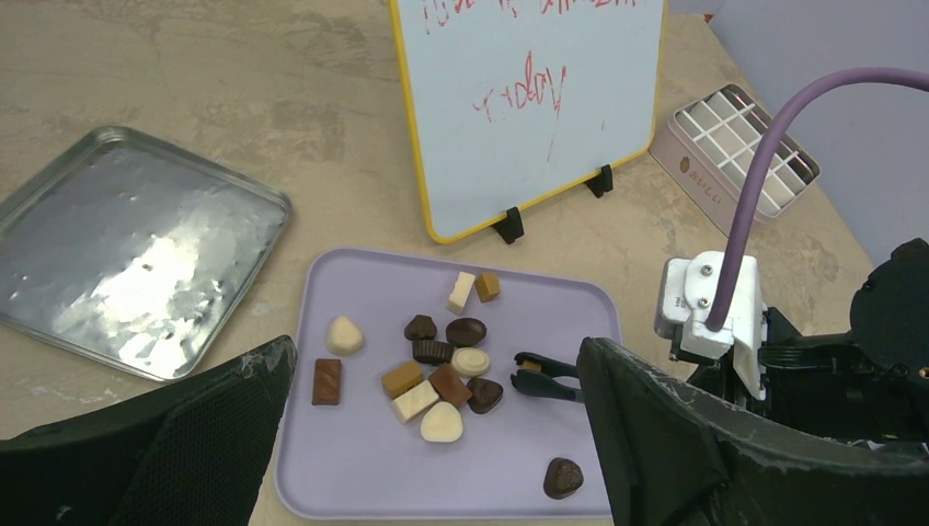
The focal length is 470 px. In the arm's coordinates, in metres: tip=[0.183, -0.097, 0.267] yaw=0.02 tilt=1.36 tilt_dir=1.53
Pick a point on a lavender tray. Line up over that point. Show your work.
Lavender tray: pixel (359, 471)
Spot straight below the gripper: (366, 457)
Gap right in the image ≈ -0.003 m
Gap up in the image ≈ -0.010 m
Image right, in the arm's axes = (cos(yaw), sin(yaw)) = (cos(0.02), sin(0.02)) = (1.000, 0.020)
Image up, in the arm's axes = (-sin(yaw), cos(yaw)) = (-0.020, 1.000)
Move = gap right × image right + gap up × image up = -0.003 × (1.000, 0.020) + (-0.010) × (-0.020, 1.000) = (-0.003, -0.010) m
Goal = tip + move = (0.183, -0.097) + (-0.003, -0.010) = (0.180, -0.107) m
Distance to move = √((-0.003)² + (-0.010)²) = 0.010 m
Lined up to begin with (within 0.02 m)? 0.010 < 0.02, so yes
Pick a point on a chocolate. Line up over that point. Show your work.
Chocolate: pixel (466, 331)
Spot straight below the gripper: (366, 457)
Gap right in the image ≈ 0.073 m
Gap up in the image ≈ 0.105 m
Image right, in the arm's axes = (cos(yaw), sin(yaw)) = (cos(0.02), sin(0.02)) = (1.000, 0.020)
Image up, in the arm's axes = (-sin(yaw), cos(yaw)) = (-0.020, 1.000)
Move = gap right × image right + gap up × image up = 0.073 × (1.000, 0.020) + 0.105 × (-0.020, 1.000) = (0.071, 0.106) m
Goal = tip + move = (0.183, -0.097) + (0.071, 0.106) = (0.254, 0.009) m
Distance to move = √(0.071² + 0.106²) = 0.128 m
Lined up to begin with (within 0.02 m)? 0.128 ≥ 0.02, so no
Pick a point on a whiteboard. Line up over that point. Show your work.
Whiteboard: pixel (530, 71)
Spot straight below the gripper: (366, 457)
Gap right in the image ≈ 0.101 m
Gap up in the image ≈ 0.320 m
Image right, in the arm's axes = (cos(yaw), sin(yaw)) = (cos(0.02), sin(0.02)) = (1.000, 0.020)
Image up, in the arm's axes = (-sin(yaw), cos(yaw)) = (-0.020, 1.000)
Move = gap right × image right + gap up × image up = 0.101 × (1.000, 0.020) + 0.320 × (-0.020, 1.000) = (0.095, 0.322) m
Goal = tip + move = (0.183, -0.097) + (0.095, 0.322) = (0.278, 0.225) m
Distance to move = √(0.095² + 0.322²) = 0.336 m
Lined up to begin with (within 0.02 m)? 0.336 ≥ 0.02, so no
